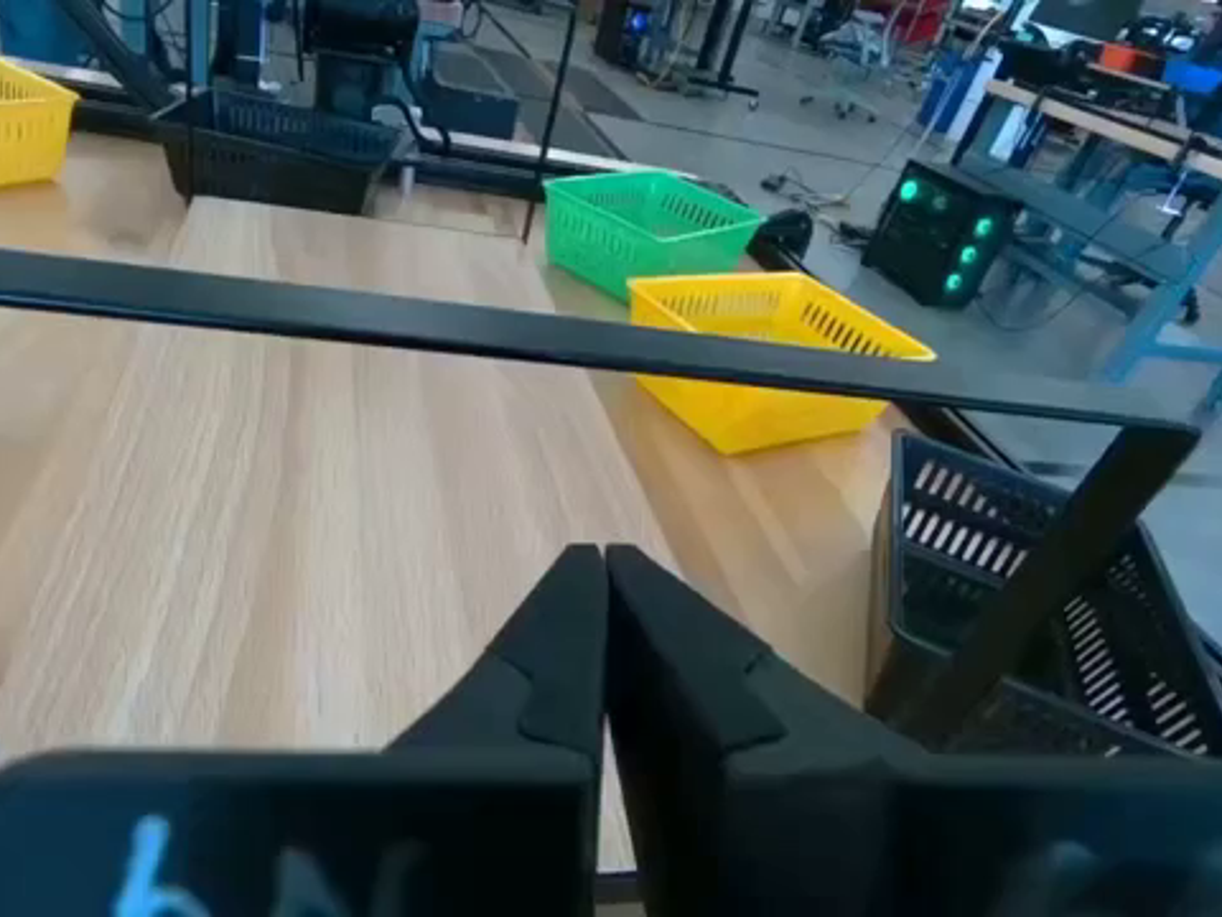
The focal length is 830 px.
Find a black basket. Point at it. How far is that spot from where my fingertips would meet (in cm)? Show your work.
Where the fingertips would meet: pixel (595, 595), depth ≈ 10.9 cm
Black basket: pixel (278, 154), depth ≈ 56.9 cm
Forward = object depth − fingertip depth = 56.9 − 10.9 = 46.0 cm
Right of the fingertips ≈ -17.4 cm
Down from the fingertips ≈ -22.7 cm
Distance = √(forward² + right² + down²) = √(46.0² + (-17.4)² + (-22.7)²) = 54.2 cm
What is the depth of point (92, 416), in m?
0.365
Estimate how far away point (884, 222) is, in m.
3.826
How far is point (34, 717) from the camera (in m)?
0.197
